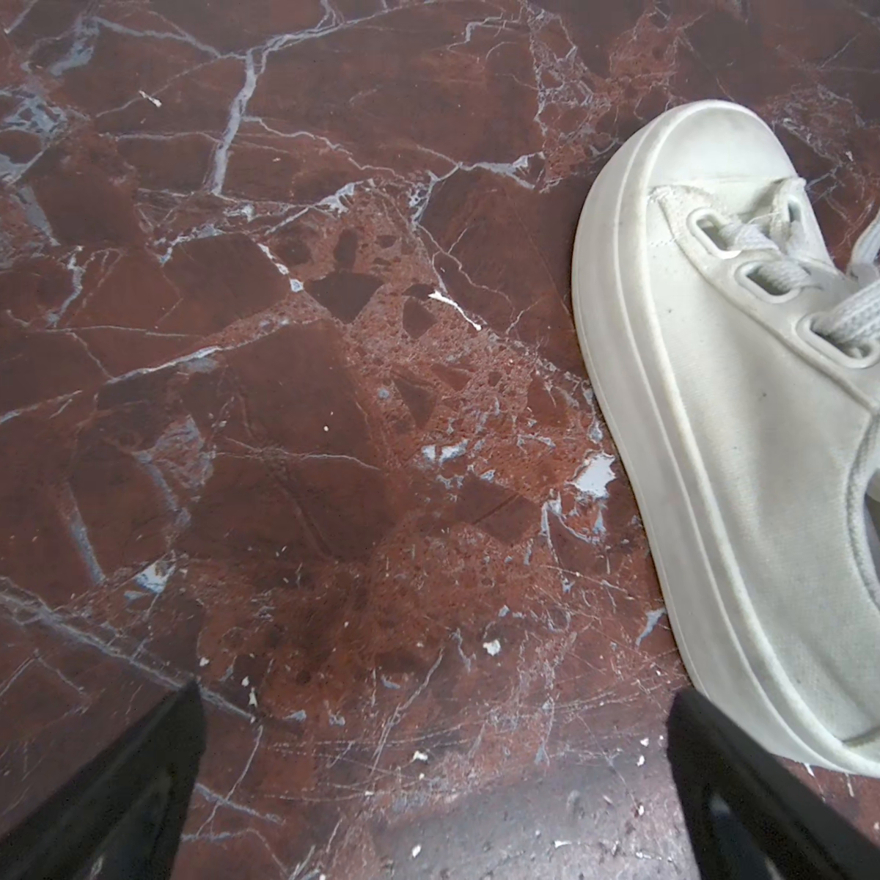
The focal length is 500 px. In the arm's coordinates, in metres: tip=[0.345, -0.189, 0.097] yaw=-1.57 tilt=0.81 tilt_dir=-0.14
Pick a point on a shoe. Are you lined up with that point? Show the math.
Shoe: at (868, 633)
Where the gripper would land if lowered vertically: (393, 676)
Gap right in the image ≈ 0.125 m
Gap up in the image ≈ 0.013 m
Image right, in the arm's axes = (cos(yaw), sin(yaw)) = (cos(-1.57), sin(-1.57)) = (0.001, -1.000)
Image up, in the arm's axes = (-sin(yaw), cos(yaw)) = (1.000, 0.001)
Move = gap right · image right + gap up · image up = 0.125 · (0.001, -1.000) + 0.013 · (1.000, 0.001) = (0.013, -0.125) m
Target = tip + move = (0.345, -0.189) + (0.013, -0.125) = (0.358, -0.314) m
Distance to move = √(0.013² + (-0.125)²) = 0.126 m
Lined up (within 0.02 m)? 0.126 ≥ 0.02, so no
